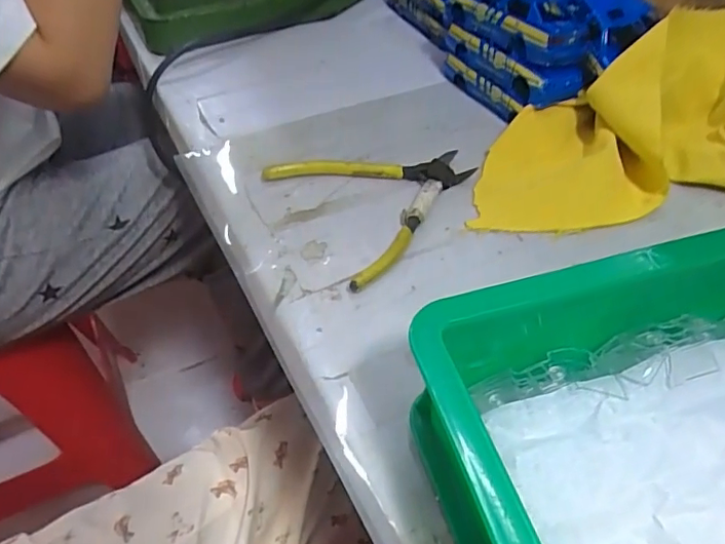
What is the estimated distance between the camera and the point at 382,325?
346 millimetres

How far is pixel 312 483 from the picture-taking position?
0.505m

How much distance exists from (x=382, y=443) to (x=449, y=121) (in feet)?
0.980

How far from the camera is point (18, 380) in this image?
2.197 ft

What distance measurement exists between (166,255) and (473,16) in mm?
413

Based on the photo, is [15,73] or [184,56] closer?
[15,73]

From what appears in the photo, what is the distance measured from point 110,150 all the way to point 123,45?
112mm

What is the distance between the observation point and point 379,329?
1.130 feet

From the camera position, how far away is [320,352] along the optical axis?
33.7cm

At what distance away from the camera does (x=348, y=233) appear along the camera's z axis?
15.62 inches

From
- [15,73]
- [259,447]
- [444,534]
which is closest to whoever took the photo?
[444,534]

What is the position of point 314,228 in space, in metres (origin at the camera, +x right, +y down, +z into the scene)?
(-0.033, -0.030, 0.402)

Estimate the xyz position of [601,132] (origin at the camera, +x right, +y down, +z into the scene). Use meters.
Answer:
(0.188, -0.110, 0.456)

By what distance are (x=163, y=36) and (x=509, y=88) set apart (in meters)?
0.338

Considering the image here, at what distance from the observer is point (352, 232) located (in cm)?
39.7

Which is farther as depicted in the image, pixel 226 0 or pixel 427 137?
pixel 226 0

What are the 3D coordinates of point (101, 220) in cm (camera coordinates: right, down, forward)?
(-27.0, -5.4, 59.7)

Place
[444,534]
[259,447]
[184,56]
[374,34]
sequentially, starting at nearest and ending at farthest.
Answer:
[444,534], [259,447], [184,56], [374,34]

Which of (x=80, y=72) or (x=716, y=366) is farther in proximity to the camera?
(x=80, y=72)

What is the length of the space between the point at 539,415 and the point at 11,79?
0.426 meters

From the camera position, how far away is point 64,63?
1.368 feet

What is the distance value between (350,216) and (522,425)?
0.678 feet

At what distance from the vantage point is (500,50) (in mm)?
488
